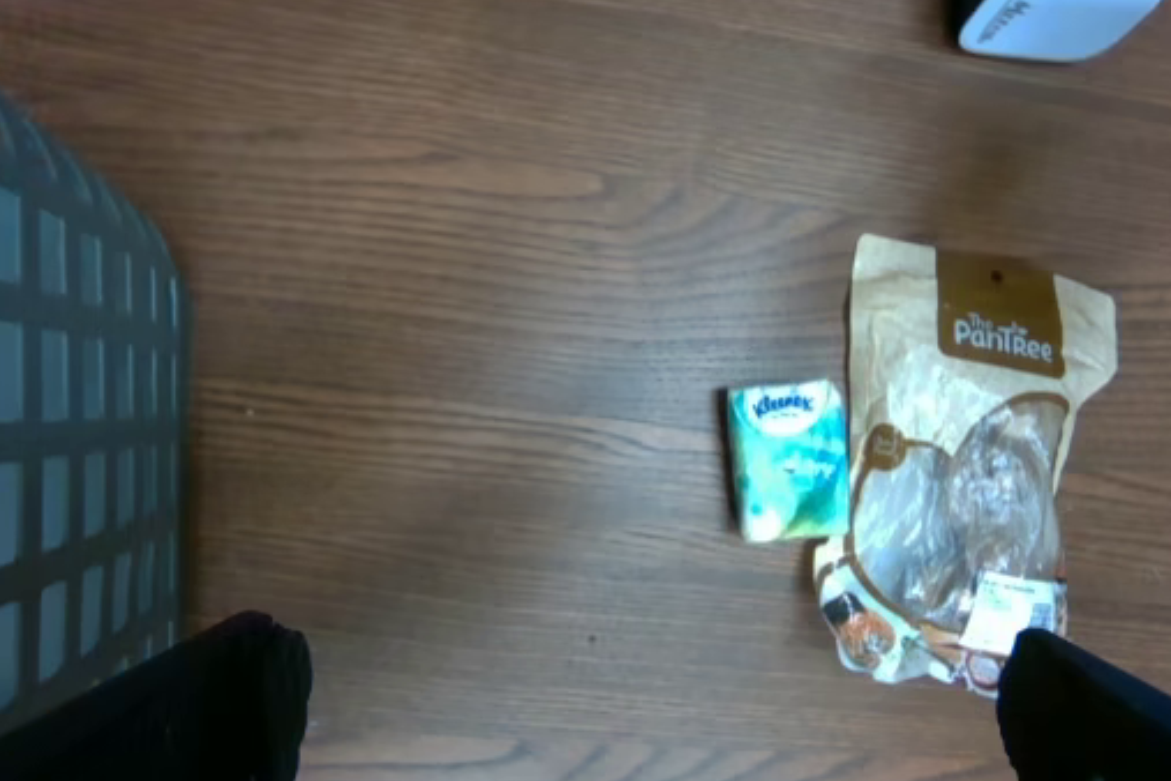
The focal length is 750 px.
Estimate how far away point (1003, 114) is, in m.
0.417
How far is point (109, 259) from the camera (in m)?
0.260
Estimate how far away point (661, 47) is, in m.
0.390
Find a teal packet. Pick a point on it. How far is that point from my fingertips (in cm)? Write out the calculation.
Where the fingertips would meet: pixel (640, 657), depth ≈ 9.5 cm
Teal packet: pixel (788, 417), depth ≈ 36.0 cm
Ahead = object depth − fingertip depth = 36.0 − 9.5 = 26.5 cm
Right of the fingertips ≈ 6.9 cm
Down from the fingertips ≈ -2.2 cm
Straight-line distance = √(ahead² + right² + down²) = √(26.5² + 6.9² + (-2.2)²) = 27.5 cm
